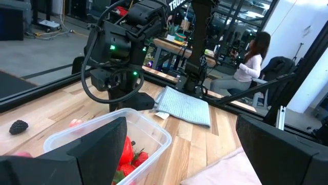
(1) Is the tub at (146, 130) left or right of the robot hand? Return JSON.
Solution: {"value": "left"}
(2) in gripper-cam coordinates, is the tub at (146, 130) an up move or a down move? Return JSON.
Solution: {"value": "down"}
